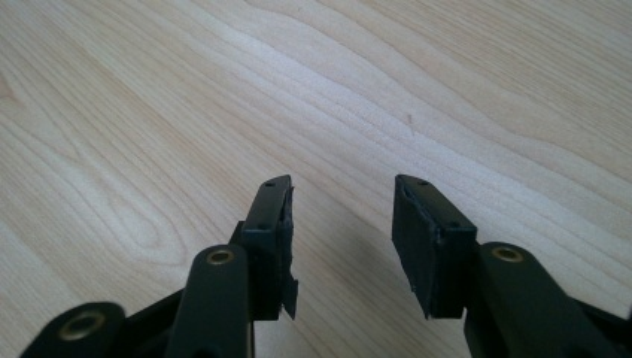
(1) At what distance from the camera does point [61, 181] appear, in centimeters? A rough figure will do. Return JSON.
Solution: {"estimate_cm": 14}
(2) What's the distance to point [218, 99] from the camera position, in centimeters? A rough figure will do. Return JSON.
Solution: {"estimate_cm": 15}
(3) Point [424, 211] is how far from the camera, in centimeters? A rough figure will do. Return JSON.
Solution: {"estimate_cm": 8}
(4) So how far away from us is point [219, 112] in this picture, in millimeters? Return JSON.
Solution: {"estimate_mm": 144}
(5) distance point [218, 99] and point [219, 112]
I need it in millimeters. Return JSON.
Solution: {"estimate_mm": 7}
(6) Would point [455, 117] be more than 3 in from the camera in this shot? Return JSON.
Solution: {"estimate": true}
